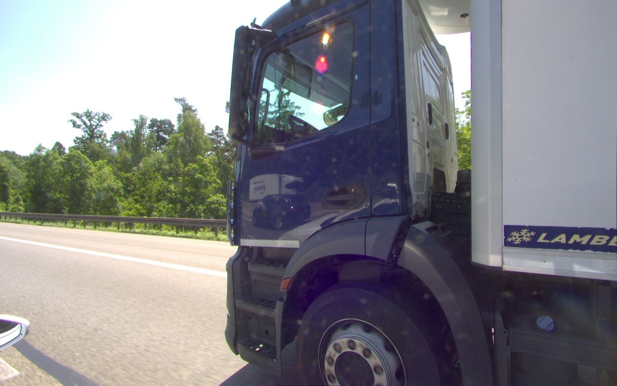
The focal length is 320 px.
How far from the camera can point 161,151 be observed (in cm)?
5367

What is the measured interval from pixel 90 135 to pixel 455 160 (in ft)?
254

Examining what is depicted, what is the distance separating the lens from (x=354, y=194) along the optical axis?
200 centimetres

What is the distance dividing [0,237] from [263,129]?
16909 millimetres

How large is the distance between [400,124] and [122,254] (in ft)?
30.9

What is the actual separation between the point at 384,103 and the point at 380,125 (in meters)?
0.13

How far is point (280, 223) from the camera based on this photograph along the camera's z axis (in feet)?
7.58

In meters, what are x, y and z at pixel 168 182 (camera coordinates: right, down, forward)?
(-17.56, -1.95, 39.40)

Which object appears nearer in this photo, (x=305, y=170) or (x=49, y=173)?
(x=305, y=170)

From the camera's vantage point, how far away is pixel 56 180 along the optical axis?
42.3 metres

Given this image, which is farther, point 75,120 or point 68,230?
point 75,120

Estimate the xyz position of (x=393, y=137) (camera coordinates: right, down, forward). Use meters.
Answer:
(0.48, -0.34, 1.81)

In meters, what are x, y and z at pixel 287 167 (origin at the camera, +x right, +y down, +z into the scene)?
(-0.16, -0.22, 2.25)

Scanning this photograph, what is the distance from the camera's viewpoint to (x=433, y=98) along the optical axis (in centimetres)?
189

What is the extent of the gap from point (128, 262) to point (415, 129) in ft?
26.4

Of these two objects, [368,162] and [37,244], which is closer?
[368,162]

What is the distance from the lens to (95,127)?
212 ft

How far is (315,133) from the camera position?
2.30 metres

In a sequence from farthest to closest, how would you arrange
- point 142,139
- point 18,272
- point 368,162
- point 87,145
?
1. point 87,145
2. point 142,139
3. point 18,272
4. point 368,162

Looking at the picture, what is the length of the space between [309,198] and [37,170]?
208 feet

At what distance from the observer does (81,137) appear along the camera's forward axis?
60.2 meters

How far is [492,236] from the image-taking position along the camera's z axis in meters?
2.17

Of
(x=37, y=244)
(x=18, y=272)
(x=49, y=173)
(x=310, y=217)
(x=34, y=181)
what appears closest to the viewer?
(x=310, y=217)
